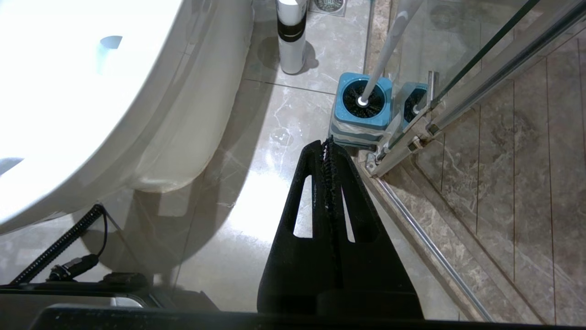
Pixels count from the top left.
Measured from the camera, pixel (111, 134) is 28cm away.
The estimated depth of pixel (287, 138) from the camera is 69cm.
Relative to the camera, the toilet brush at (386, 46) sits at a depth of 39cm.
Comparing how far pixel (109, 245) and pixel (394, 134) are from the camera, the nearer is pixel (394, 134).
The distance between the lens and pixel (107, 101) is 29cm.
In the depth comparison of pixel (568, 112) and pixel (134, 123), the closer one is pixel (134, 123).
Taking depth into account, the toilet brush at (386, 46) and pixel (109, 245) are 67cm apart.
